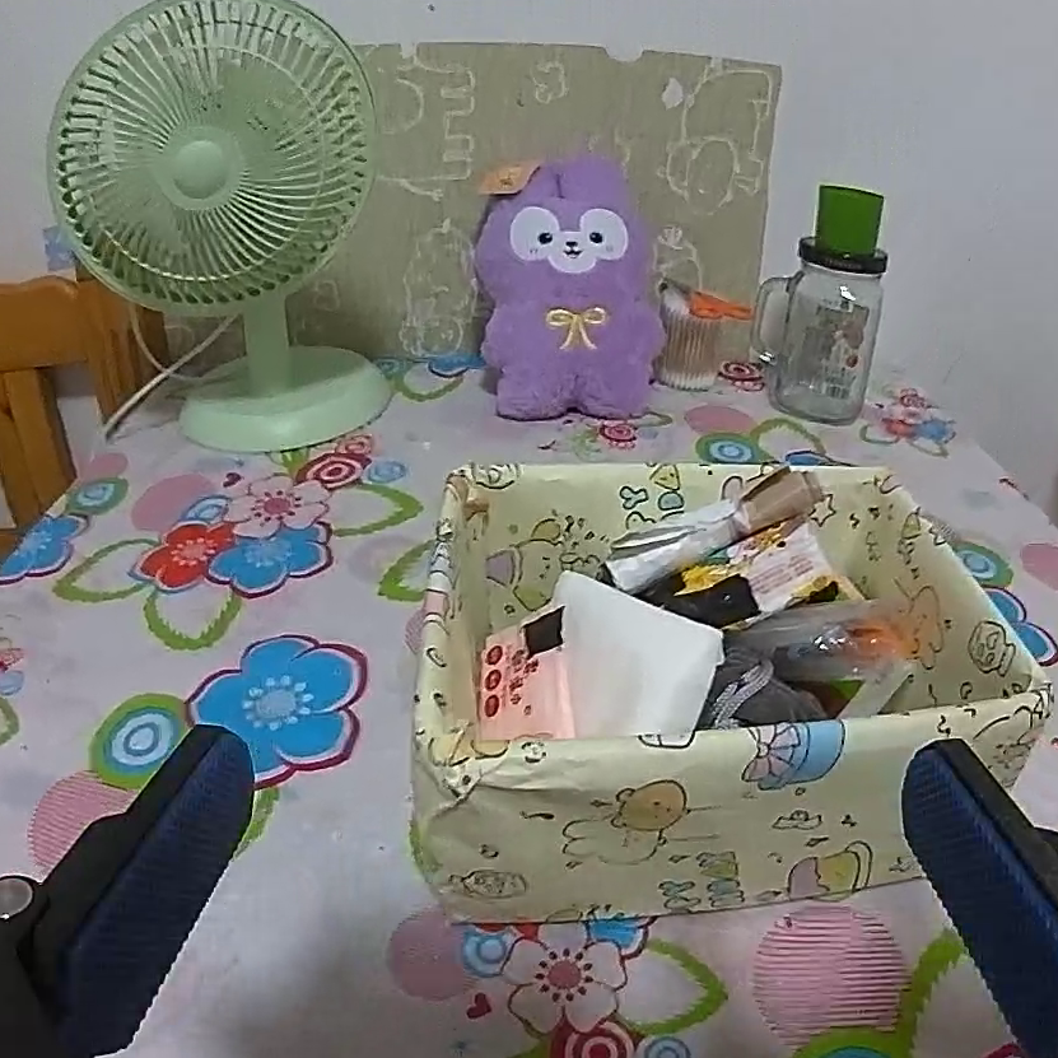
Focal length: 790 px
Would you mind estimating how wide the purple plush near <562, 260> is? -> approximately 126 mm
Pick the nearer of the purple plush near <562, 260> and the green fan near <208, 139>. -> the green fan
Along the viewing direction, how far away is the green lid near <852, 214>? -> approximately 533 mm
